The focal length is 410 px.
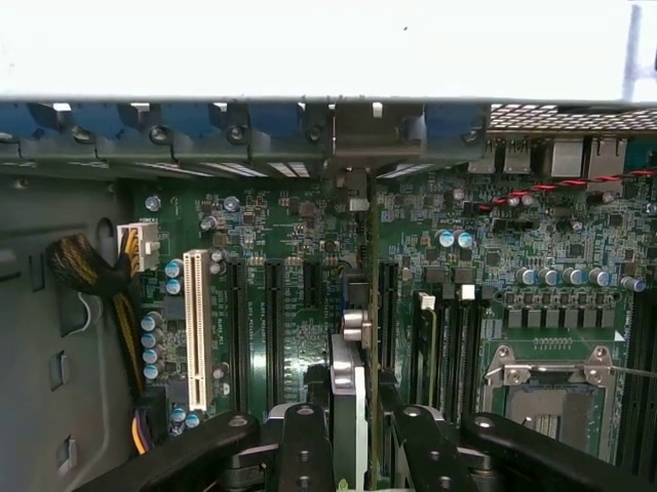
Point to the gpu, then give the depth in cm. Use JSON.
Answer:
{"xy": [350, 395], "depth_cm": 13.0}

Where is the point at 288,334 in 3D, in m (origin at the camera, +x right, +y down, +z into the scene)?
(-0.021, 0.046, 0.224)

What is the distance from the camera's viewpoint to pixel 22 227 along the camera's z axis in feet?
0.472

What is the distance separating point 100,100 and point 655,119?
0.188m

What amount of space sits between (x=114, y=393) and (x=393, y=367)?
5.87 inches

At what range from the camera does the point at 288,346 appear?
0.738 ft

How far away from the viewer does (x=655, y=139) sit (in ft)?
0.655

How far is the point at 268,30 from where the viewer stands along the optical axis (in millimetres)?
63

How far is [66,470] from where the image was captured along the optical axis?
0.561ft

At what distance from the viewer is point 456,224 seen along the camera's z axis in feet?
0.716

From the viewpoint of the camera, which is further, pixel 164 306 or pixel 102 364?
pixel 164 306

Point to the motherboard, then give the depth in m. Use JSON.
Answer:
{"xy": [278, 224], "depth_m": 0.217}

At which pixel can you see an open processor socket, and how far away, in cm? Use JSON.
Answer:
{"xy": [550, 395], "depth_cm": 22.9}

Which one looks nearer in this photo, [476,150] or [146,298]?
[476,150]

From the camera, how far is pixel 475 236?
0.219 m

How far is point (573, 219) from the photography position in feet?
0.713

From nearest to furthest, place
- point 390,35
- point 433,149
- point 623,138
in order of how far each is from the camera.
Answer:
point 390,35 → point 433,149 → point 623,138

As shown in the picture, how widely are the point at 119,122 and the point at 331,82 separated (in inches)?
2.29

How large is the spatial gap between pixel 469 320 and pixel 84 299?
0.190 metres

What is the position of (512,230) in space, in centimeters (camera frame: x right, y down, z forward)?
(9.9, -1.1, 21.6)
